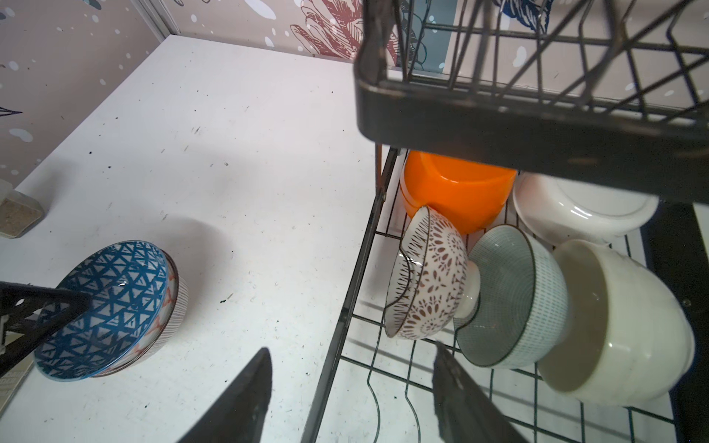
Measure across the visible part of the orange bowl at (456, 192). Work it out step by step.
Physical span ~ 10.4 cm
Opposite edges: (400, 185), (503, 205)
Span in pixels = sqrt((503 - 400)**2 + (205 - 185)**2) = 105 px
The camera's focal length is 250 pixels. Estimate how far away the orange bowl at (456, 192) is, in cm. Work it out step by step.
Depth = focal length * physical span / span in pixels = 250 * 10.4 / 105 = 24.8 cm
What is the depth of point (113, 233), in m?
0.350
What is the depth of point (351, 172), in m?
0.358
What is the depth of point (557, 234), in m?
0.242
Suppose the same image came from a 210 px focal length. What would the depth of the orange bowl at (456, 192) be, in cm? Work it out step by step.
Depth = focal length * physical span / span in pixels = 210 * 10.4 / 105 = 20.8 cm
